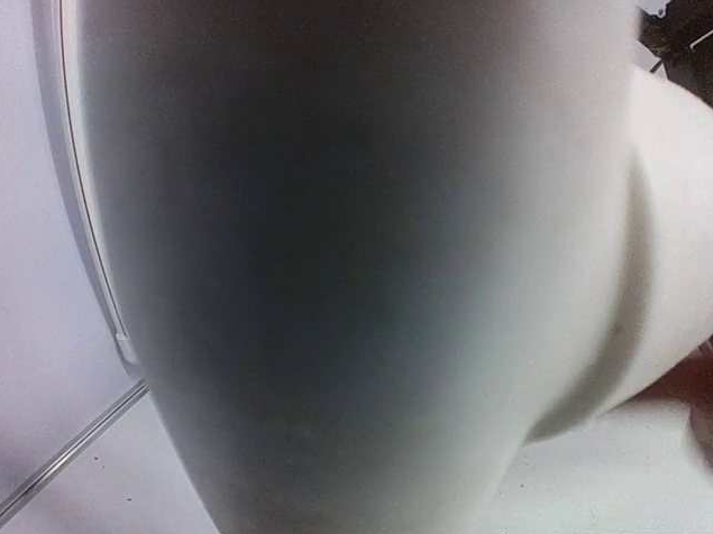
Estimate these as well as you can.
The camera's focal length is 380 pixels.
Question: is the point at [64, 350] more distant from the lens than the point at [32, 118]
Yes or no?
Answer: yes

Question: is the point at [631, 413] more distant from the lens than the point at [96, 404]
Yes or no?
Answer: no

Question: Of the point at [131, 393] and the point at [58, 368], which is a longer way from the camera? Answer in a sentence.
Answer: The point at [131, 393] is further away.

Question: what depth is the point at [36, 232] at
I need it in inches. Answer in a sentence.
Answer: I'd say 12.1 in.

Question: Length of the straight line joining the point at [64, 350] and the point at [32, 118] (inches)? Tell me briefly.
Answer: About 10.3 in.

